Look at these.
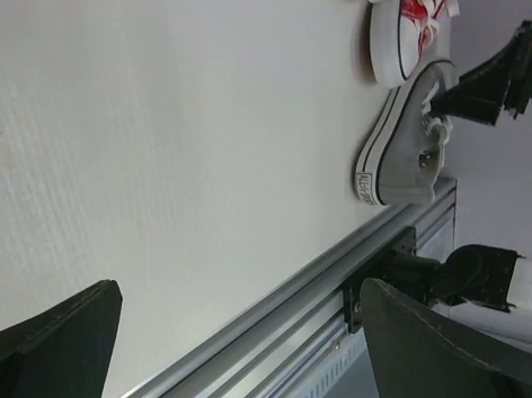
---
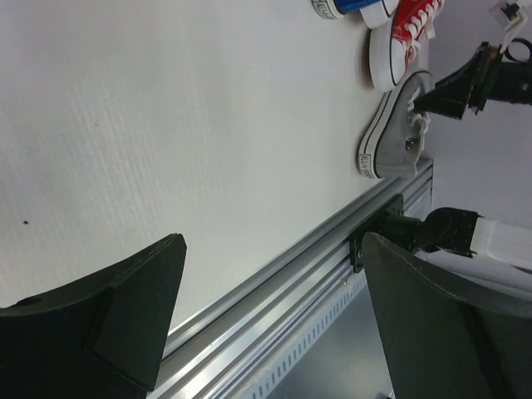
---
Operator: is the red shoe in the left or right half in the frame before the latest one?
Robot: Right.
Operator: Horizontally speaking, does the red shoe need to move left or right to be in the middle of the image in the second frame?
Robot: Left.
